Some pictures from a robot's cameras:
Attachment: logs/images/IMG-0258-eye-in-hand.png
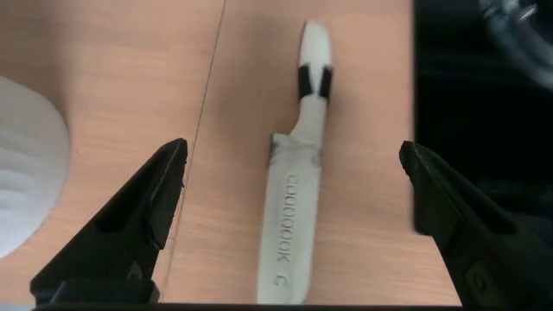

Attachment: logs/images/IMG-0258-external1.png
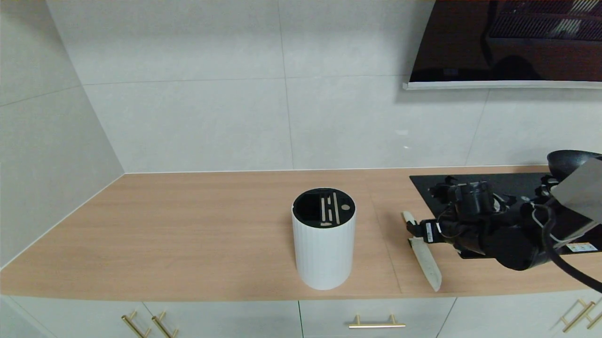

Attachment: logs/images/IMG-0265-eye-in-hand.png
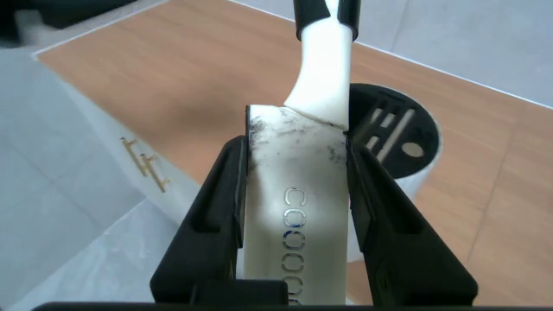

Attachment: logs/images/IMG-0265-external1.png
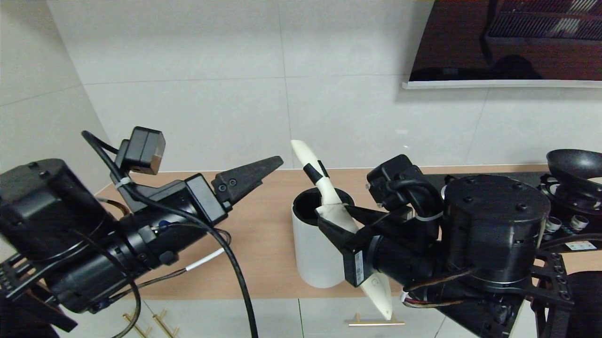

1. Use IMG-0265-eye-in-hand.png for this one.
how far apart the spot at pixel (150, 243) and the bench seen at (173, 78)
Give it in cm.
94.0 cm
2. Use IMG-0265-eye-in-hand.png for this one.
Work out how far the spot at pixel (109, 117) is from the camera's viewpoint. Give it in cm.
69.3 cm
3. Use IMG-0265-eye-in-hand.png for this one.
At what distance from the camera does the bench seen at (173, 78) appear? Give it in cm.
78.0 cm
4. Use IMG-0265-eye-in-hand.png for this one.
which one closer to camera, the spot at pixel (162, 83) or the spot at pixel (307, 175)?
The spot at pixel (307, 175)
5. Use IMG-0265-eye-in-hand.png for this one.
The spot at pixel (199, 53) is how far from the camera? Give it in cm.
87.5 cm
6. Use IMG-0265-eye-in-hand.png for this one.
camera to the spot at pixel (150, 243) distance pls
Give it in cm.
138.5 cm
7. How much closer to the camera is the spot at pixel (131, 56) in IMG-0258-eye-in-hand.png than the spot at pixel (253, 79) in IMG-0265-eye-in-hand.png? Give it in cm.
45.9 cm
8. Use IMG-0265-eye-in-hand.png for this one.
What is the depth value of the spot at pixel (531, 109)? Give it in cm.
61.6 cm
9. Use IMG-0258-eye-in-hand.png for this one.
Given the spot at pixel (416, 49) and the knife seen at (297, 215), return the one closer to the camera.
The knife seen at (297, 215)
